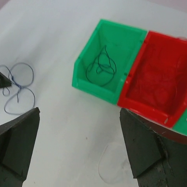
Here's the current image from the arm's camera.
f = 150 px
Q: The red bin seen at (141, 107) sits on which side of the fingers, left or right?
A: Right.
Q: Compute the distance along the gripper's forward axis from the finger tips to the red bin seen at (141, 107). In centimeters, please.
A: Approx. 9.9 centimeters.
